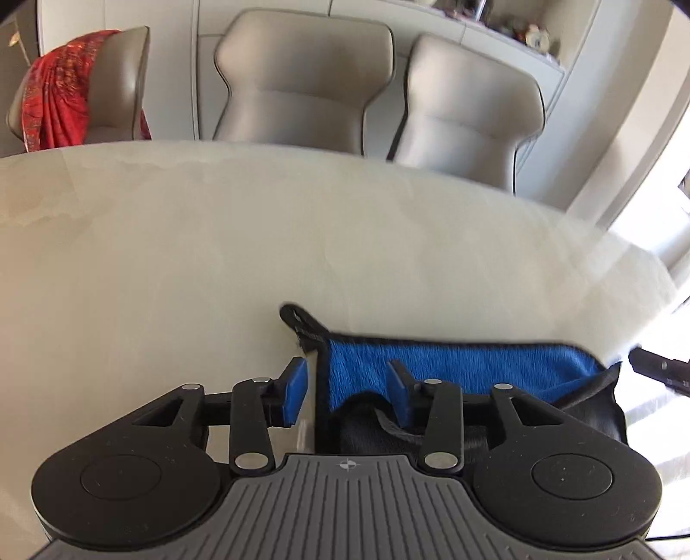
> distance from the point at (193, 334) to the point at (318, 235)? Measure in millimetres. Return JSON.
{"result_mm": 133}
> Is the point at (318, 235) nearer the camera than the point at (342, 417) is? Return JSON.
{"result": false}
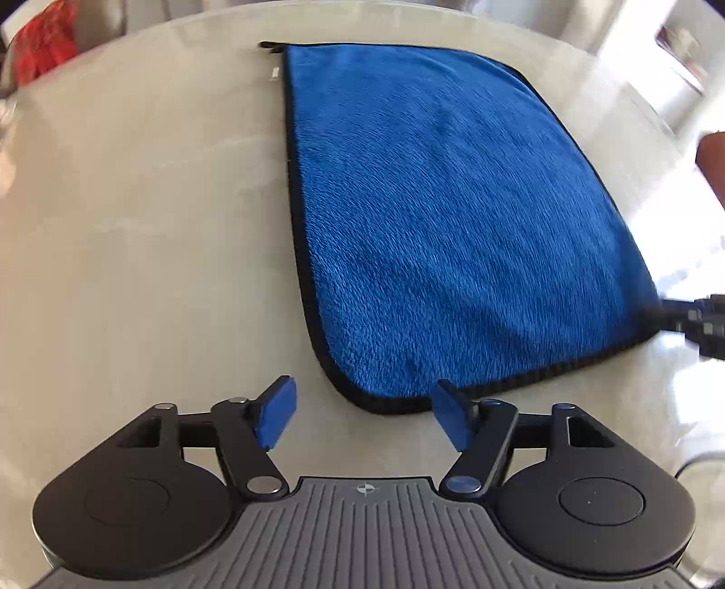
> distance from the point at (284, 262) to the point at (162, 254)? Measure in millimetres. Return JSON.
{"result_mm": 82}
> Is the point at (157, 165) nearer the camera than the point at (298, 472) is? Return JSON.
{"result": false}
